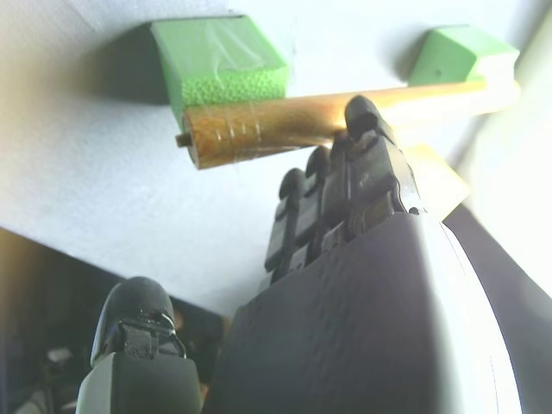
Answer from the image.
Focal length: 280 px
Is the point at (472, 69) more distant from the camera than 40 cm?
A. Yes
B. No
B.
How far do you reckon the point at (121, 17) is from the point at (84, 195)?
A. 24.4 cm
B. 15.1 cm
B.
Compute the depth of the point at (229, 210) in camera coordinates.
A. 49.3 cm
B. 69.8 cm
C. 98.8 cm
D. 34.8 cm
D.
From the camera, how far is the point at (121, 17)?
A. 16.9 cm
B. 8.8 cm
A.
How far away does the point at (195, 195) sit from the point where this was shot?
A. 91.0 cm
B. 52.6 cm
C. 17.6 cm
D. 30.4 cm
D.
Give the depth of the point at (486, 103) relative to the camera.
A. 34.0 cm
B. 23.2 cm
B.
